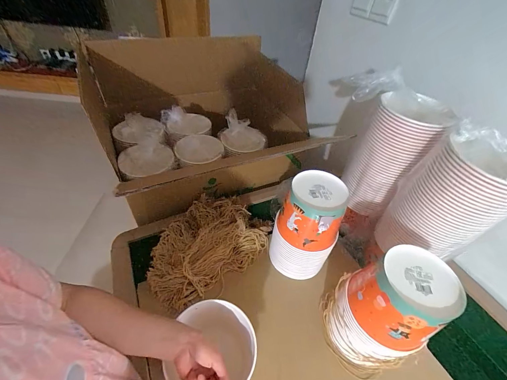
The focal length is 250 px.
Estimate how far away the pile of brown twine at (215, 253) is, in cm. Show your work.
Edges: (154, 295), (247, 209)
Actual size ≈ 36.2 cm
Size in the image = √((247 - 154)² + (295 - 209)²) = 127 px
Depth = focal length · actual size / size in the image = 250 · 36.2 / 127 = 71.3 cm
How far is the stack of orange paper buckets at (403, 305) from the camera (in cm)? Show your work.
Edges: (329, 344), (453, 270)
Actual size ≈ 29.4 cm
Size in the image = √((453 - 329)² + (344 - 270)²) = 144 px
Depth = focal length · actual size / size in the image = 250 · 29.4 / 144 = 51.0 cm
